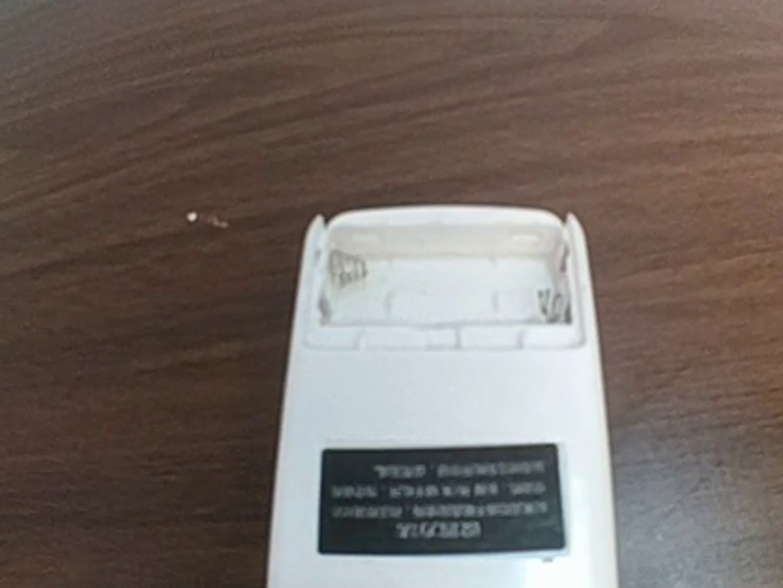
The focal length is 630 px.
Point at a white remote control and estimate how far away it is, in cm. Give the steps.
Location: (444, 403)
Opposite edges: (276, 473), (611, 473)
Span in pixels = 611 - 276 = 335 px
True span: about 5.2 cm
Depth = focal length * true span / span in pixels = 630 * 5.2 / 335 = 9.8 cm
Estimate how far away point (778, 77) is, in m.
0.164
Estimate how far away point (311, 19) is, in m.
0.197
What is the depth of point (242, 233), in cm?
14.9
